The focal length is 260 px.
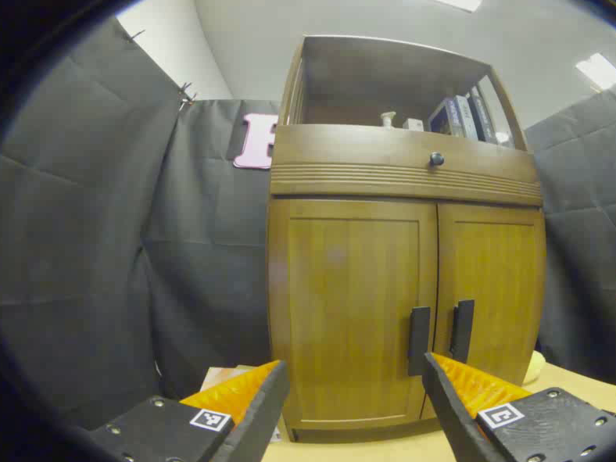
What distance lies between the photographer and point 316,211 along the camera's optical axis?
1.290ft

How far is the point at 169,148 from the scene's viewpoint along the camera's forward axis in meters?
0.97

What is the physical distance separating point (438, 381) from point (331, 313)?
0.28 metres

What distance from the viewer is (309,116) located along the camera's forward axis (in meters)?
0.84

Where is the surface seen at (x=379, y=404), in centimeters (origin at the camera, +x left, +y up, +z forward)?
(-11.7, -37.0, 34.7)

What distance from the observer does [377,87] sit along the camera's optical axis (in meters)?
0.74

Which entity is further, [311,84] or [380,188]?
[311,84]

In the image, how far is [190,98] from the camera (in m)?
1.08

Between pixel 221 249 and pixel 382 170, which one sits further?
pixel 221 249

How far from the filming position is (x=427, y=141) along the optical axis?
1.307 ft

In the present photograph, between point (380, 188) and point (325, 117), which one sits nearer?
point (380, 188)

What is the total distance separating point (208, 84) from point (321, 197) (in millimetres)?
2173

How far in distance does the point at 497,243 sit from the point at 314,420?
532mm

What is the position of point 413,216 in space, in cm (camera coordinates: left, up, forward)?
(-17.2, 2.7, 38.0)

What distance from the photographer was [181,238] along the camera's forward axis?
891 millimetres

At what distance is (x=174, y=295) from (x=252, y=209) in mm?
492

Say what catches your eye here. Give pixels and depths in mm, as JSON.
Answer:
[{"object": "round knob", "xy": [436, 159], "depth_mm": 374}, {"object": "brown wooden shoe cabinet", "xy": [399, 284], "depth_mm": 369}]

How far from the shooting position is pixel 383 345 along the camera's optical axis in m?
0.36
